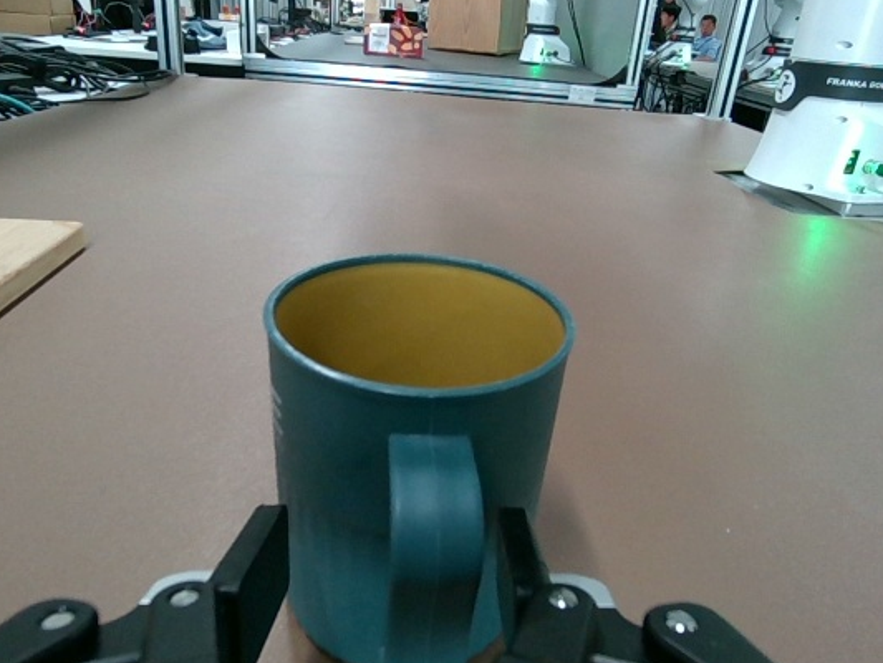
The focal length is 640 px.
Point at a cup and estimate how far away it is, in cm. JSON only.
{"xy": [418, 365], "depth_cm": 20.8}
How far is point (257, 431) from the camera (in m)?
0.270
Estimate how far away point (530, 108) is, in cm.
130.1
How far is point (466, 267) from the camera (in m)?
0.199
